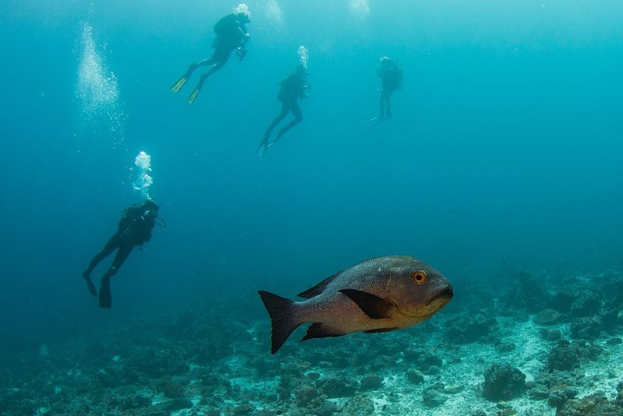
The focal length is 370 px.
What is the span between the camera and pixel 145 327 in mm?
22016

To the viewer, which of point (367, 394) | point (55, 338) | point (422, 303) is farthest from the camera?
point (55, 338)

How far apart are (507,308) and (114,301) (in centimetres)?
5208

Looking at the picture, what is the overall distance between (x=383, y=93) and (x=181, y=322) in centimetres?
1737

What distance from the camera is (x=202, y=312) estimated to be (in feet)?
76.0

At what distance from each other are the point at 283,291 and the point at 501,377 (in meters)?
22.6

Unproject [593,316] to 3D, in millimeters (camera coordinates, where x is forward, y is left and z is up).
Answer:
(10320, -7786, -2996)

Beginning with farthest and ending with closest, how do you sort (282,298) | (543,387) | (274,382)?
(274,382) > (543,387) > (282,298)

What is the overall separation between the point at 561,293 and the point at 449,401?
710cm

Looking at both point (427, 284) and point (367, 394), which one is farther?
point (367, 394)

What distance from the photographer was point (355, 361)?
10547mm

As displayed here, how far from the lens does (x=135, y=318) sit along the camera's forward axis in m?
27.7

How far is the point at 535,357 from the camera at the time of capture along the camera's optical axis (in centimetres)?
941

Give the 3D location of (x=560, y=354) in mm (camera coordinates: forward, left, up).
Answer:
(8188, -5444, -3212)

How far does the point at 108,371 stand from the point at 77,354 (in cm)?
805

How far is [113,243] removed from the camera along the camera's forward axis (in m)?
11.2

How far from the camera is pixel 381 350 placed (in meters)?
11.0

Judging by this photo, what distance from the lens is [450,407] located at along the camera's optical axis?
761cm

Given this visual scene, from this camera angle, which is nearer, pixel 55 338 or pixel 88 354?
pixel 88 354

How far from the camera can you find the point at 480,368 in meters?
9.27

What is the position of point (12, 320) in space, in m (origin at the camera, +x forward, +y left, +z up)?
(53.50, 42.81, -16.09)

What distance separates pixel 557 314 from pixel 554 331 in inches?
76.5

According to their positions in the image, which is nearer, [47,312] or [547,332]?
[547,332]
